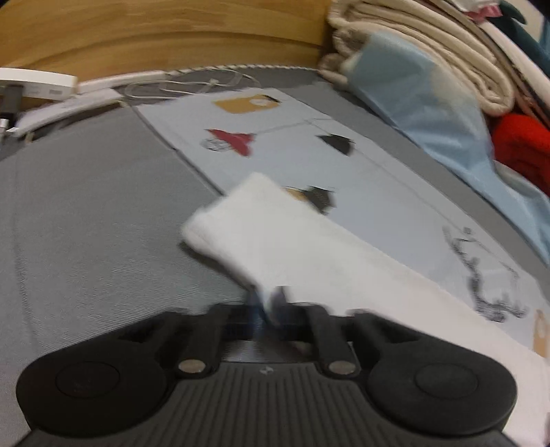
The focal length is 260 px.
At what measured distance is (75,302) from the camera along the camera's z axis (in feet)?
0.443

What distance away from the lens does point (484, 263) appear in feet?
0.836

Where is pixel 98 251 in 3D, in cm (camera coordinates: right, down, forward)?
(-13.2, 1.7, 16.7)

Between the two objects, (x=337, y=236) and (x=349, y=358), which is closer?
(x=349, y=358)

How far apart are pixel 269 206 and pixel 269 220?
0.054ft

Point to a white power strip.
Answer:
[41,83]

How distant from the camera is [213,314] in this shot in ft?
0.307

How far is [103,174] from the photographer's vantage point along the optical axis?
0.736ft

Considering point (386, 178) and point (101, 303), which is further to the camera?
point (386, 178)

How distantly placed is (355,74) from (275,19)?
274 millimetres

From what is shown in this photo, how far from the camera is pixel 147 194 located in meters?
0.218

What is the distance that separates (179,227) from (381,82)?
581mm

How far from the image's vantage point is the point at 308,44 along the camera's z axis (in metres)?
0.658

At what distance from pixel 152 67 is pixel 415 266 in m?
0.609

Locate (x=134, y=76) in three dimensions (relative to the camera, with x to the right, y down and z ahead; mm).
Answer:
(-272, -312, 398)

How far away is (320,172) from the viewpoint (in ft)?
0.987

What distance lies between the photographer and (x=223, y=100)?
407 mm
